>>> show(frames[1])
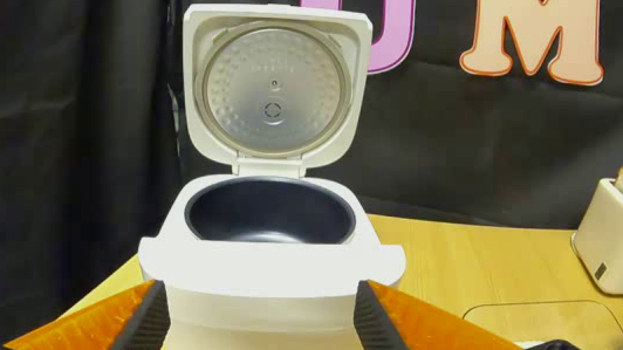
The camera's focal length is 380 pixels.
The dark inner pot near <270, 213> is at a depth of 481 mm.
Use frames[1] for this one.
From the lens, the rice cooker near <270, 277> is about 255 mm away.
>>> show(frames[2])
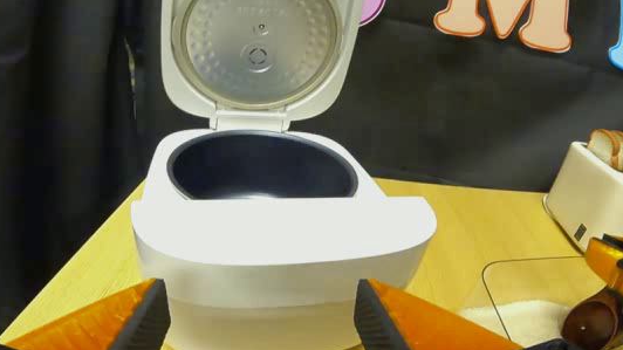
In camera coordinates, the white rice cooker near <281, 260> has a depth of 206 mm.
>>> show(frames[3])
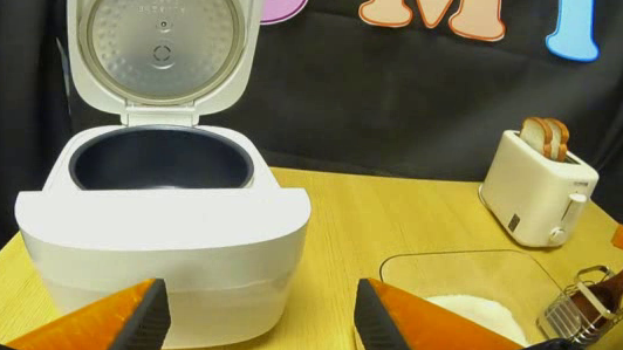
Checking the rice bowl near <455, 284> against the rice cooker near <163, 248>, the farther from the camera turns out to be the rice bowl.
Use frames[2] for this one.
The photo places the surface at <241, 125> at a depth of 440 mm.
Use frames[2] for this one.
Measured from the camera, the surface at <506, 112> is 707 mm away.
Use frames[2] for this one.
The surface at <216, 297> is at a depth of 212 mm.
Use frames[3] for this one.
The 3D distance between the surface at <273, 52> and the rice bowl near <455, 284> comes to 575 mm.
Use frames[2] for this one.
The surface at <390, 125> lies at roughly 761 mm from the camera.
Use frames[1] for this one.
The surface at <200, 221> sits 408 mm from the camera.
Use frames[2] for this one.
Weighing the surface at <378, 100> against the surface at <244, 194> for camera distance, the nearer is the surface at <244, 194>.
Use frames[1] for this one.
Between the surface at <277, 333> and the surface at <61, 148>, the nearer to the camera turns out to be the surface at <277, 333>.
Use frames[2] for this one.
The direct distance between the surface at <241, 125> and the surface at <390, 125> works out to 409 mm.
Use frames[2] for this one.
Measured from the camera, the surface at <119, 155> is 751 mm away.
